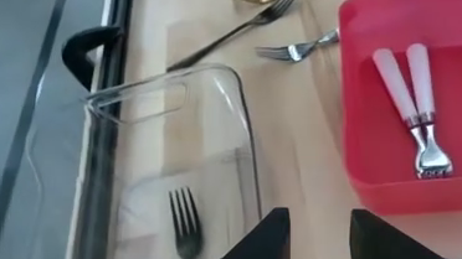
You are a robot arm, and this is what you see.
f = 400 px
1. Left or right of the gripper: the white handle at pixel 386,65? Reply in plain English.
The lateral correction needed for the white handle at pixel 386,65 is to the right.
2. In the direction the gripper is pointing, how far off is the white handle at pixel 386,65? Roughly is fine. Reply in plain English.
The remaining forward travel before the fingers are even with the white handle at pixel 386,65 is 28 cm.
